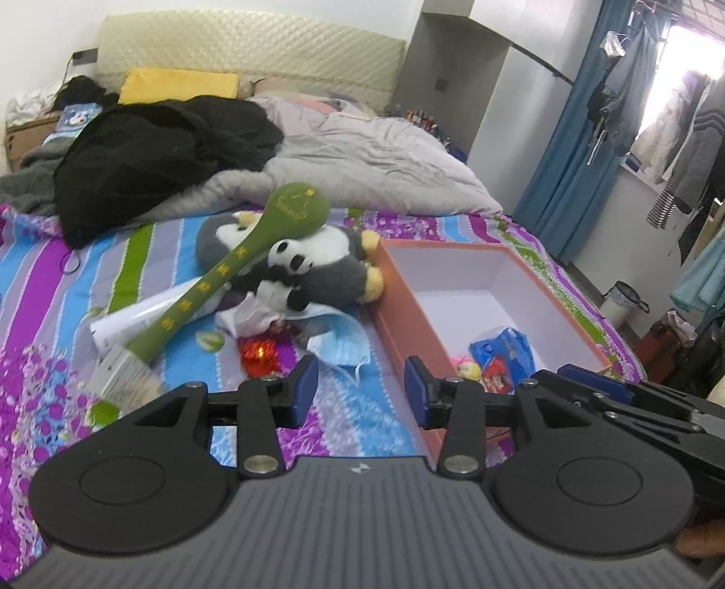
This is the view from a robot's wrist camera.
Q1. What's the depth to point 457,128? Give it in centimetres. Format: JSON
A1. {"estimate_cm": 201.6}

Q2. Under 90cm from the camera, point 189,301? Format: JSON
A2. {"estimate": true}

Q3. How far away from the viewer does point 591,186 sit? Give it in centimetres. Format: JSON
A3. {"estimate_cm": 189.0}

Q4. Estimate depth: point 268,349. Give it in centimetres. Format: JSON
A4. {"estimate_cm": 45.3}

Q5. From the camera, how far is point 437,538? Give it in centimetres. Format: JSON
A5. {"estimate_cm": 4.1}

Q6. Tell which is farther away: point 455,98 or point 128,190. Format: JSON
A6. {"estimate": "point 455,98"}

